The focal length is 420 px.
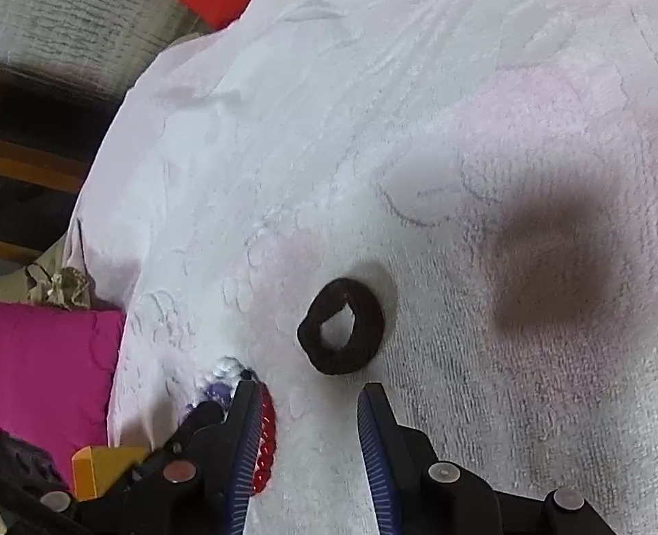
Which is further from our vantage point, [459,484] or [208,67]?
[208,67]

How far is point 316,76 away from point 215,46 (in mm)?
285

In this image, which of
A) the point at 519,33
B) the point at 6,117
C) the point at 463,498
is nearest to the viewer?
the point at 463,498

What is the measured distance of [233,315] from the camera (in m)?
0.276

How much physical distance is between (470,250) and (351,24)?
0.605 feet

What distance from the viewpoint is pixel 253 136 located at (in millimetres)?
319

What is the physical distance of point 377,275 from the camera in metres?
0.184

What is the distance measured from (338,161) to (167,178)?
350 millimetres

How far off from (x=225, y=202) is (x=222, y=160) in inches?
2.00

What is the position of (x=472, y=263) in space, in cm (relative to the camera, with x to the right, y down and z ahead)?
(5.3, -0.2, 14.8)

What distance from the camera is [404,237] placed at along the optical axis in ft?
0.576

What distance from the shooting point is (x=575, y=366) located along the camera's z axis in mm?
111

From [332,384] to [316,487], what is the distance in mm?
54

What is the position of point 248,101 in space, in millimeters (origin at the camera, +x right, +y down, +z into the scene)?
(-69, -147, 343)

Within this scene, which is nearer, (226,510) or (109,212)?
(226,510)

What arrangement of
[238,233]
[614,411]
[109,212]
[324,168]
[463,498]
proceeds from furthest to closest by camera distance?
[109,212]
[238,233]
[324,168]
[614,411]
[463,498]

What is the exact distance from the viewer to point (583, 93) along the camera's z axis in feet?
0.391

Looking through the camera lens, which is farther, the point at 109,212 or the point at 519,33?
the point at 109,212

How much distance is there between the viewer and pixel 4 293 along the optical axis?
81.1cm

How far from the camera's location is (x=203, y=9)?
580 millimetres

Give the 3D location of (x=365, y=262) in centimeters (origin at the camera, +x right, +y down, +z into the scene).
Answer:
(1.6, -0.2, 19.1)

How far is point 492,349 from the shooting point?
136mm

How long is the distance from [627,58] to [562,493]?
0.139m
